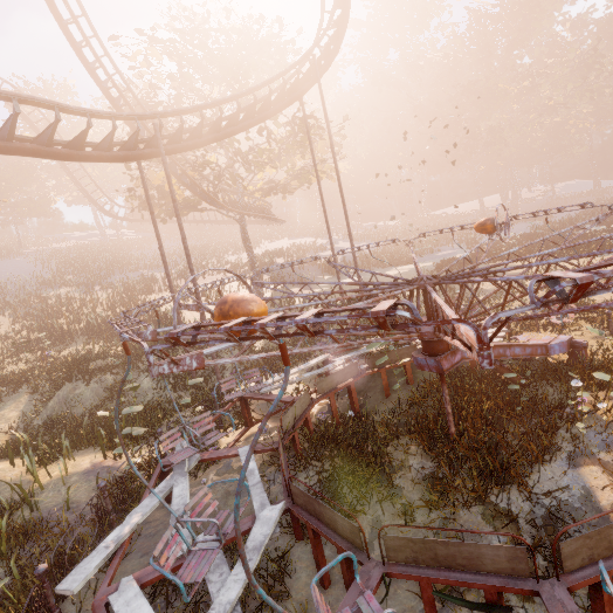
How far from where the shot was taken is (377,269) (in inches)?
1320

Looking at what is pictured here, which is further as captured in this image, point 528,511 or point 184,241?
point 184,241

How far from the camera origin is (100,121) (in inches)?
2348

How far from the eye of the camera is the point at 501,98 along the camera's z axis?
50.1 m

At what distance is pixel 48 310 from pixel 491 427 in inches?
1281

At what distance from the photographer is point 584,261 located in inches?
694

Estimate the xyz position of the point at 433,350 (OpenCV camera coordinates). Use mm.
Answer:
(2301, 770, 6709)

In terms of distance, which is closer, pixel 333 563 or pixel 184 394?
pixel 333 563

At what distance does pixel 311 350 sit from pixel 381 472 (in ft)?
14.2

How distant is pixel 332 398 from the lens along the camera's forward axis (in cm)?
968

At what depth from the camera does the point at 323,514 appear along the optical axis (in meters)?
5.23

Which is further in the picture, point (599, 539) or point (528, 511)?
point (528, 511)

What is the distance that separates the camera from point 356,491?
7498mm

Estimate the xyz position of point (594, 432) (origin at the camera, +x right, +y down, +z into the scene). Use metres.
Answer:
(5.34, 2.30, 6.84)

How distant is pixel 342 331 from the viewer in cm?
228

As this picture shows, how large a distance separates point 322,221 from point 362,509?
189ft

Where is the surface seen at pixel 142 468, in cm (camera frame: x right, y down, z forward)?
(-424, 417, 1031)

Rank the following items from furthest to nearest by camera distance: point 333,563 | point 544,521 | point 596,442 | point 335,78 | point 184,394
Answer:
point 335,78, point 184,394, point 596,442, point 544,521, point 333,563

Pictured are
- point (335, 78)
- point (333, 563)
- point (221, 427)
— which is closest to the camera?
point (333, 563)

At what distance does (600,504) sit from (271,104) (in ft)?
57.7

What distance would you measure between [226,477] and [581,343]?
30.0 feet

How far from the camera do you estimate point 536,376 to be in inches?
367

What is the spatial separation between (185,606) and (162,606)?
334 millimetres
